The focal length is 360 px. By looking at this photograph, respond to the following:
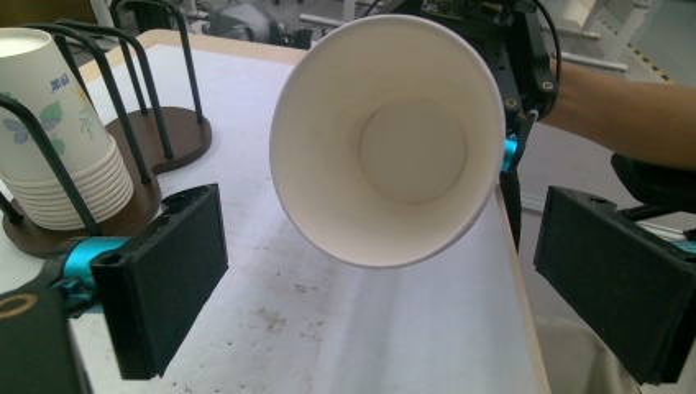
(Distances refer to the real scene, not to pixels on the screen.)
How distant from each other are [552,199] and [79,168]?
279 millimetres

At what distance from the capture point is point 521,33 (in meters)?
0.185

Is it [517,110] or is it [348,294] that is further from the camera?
[348,294]

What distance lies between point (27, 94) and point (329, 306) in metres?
0.224

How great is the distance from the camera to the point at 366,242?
12.5cm

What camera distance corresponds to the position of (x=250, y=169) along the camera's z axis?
1.155 feet

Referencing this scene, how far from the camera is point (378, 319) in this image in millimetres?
246

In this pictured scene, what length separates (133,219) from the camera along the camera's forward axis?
10.99 inches

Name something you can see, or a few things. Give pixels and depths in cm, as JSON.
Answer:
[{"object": "cup", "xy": [384, 140], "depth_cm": 17.1}]

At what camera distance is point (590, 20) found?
309.3 cm

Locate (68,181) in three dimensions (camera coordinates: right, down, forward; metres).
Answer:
(-0.177, -0.010, 0.223)

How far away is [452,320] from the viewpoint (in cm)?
25.2

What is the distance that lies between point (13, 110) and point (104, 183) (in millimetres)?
81

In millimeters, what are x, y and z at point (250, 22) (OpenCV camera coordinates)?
(-495, -885, 1794)

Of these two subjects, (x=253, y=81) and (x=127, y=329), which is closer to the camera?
(x=127, y=329)

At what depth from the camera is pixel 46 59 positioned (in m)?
0.207

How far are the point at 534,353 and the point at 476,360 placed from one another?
43 mm

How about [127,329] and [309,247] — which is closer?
[127,329]
